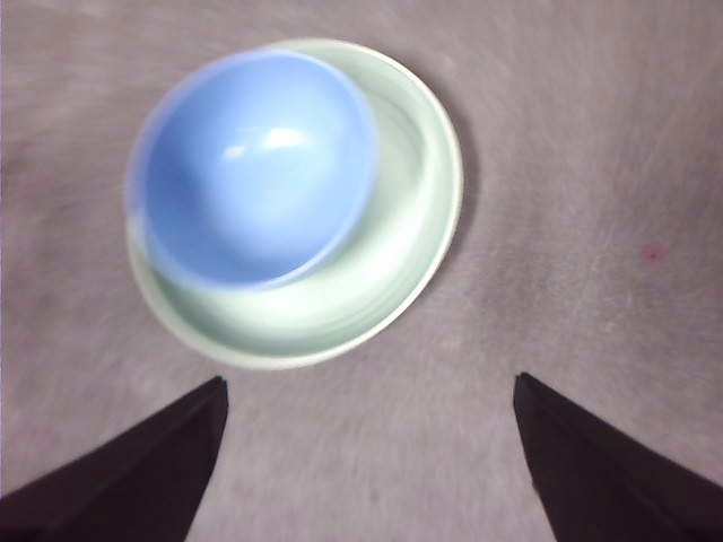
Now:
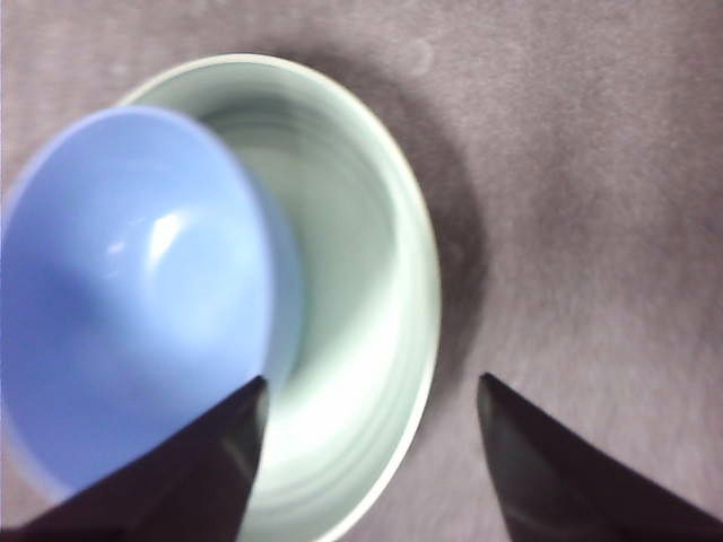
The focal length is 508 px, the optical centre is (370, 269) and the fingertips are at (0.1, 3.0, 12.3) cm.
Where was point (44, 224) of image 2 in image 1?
[200, 115]
